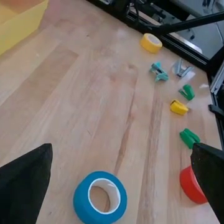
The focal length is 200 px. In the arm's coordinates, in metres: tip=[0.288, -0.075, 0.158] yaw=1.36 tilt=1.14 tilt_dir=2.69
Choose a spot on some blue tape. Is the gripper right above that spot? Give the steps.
Blue tape: pixel (99, 198)
Spot straight below the gripper: (43, 221)
Offset right in the picture ≈ 0.066 m
Offset up in the picture ≈ 0.032 m
Picture right, in the arm's axes = (cos(yaw), sin(yaw)) = (cos(1.36), sin(1.36)) = (0.209, 0.978)
Picture up, in the arm's axes = (-sin(yaw), cos(yaw)) = (-0.978, 0.209)
Move = offset right × picture right + offset up × picture up = 0.066 × (0.209, 0.978) + 0.032 × (-0.978, 0.209) = (-0.018, 0.071) m
New position = tip + move = (0.288, -0.075) + (-0.018, 0.071) = (0.270, -0.004) m
Length of the move = √((-0.018)² + 0.071²) = 0.073 m
Lined up (within 0.02 m)? 0.073 ≥ 0.02, so no
